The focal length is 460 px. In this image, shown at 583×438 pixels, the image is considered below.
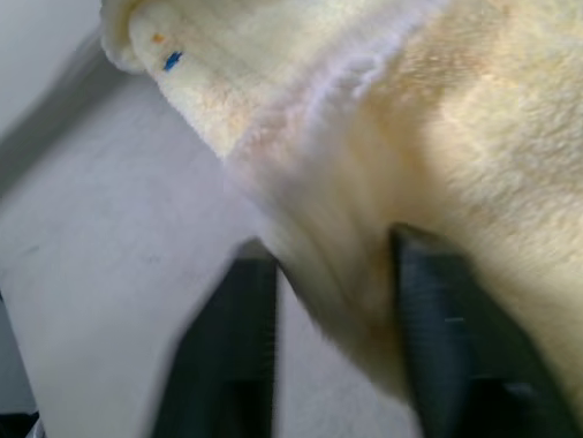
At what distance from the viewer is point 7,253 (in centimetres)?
23.8

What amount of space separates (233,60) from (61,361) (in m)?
0.14

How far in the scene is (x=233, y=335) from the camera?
0.222ft

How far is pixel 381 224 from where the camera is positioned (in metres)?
0.09

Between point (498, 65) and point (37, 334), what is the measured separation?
0.20m

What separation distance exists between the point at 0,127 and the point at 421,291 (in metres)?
0.33

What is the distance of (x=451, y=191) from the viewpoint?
0.314 feet

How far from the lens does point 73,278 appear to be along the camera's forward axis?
20.3 centimetres

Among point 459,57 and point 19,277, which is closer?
point 459,57

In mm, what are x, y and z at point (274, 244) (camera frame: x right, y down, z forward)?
(-3, 5, 81)

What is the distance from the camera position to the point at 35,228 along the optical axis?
0.773 feet

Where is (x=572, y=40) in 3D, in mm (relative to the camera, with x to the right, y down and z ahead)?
(60, -38, 97)

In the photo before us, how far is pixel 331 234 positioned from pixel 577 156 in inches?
2.10

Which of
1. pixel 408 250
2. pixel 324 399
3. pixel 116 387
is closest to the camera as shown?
pixel 408 250

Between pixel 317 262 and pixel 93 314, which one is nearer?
pixel 317 262

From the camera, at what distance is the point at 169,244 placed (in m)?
0.18

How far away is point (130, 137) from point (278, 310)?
0.603ft

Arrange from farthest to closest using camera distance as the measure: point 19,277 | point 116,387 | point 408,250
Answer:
point 19,277, point 116,387, point 408,250

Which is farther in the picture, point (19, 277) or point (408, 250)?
point (19, 277)

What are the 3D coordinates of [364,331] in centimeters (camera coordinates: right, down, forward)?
(1.5, 2.3, 9.2)

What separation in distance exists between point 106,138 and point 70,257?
68mm

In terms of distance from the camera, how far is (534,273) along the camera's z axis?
90 millimetres

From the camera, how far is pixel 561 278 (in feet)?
0.29
